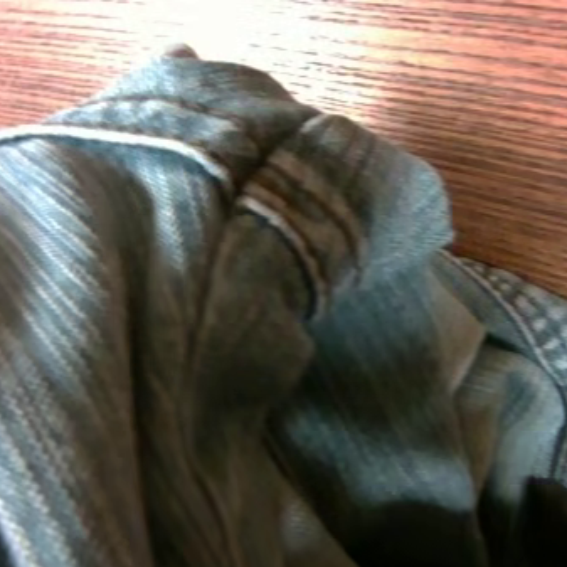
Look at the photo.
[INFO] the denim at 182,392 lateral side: Left
